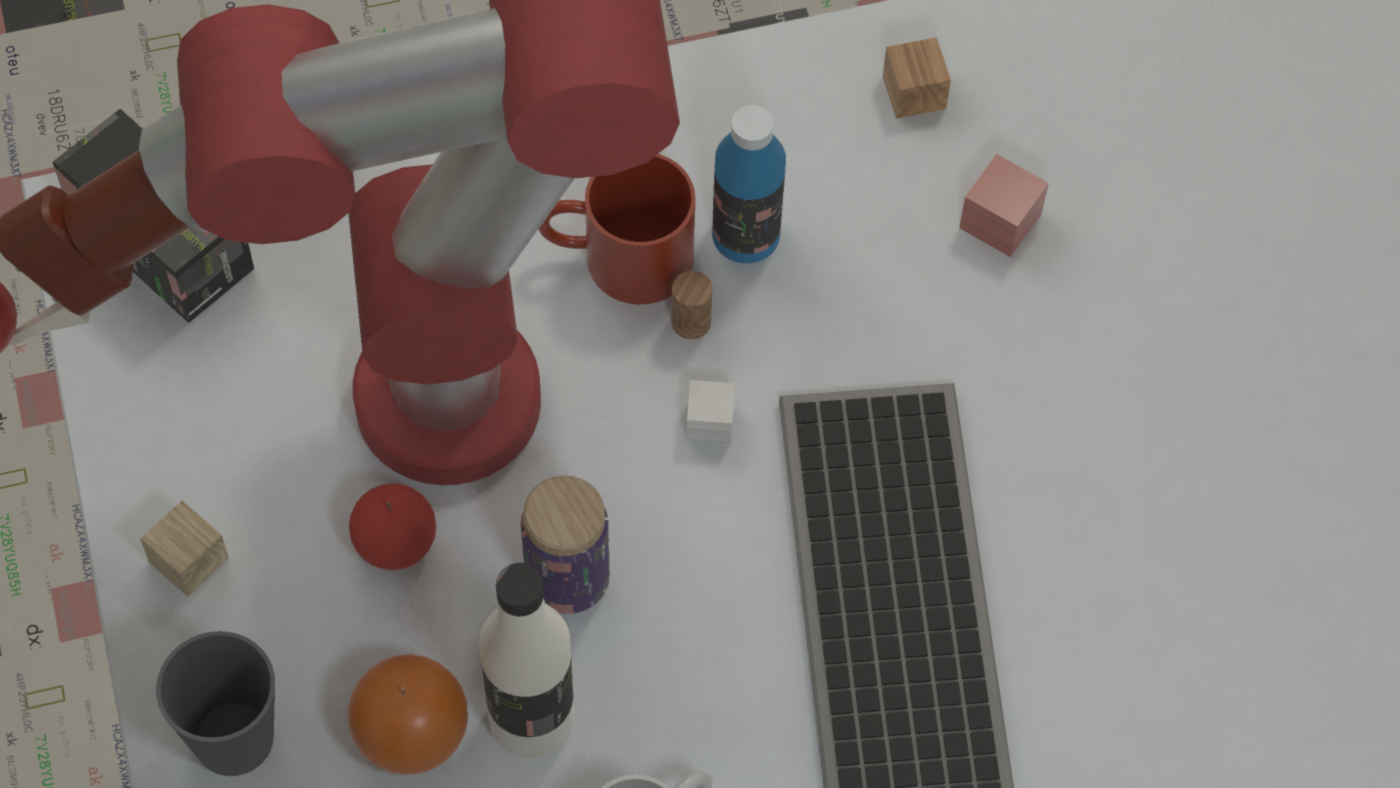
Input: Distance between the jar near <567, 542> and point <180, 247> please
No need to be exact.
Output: 0.4 m.
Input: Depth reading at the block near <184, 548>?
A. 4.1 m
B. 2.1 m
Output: B
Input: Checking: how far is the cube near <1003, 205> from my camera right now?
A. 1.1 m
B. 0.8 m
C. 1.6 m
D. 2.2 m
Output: D
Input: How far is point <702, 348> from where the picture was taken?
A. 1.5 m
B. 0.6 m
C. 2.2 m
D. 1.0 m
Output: C
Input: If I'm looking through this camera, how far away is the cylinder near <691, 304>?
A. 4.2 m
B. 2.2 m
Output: B
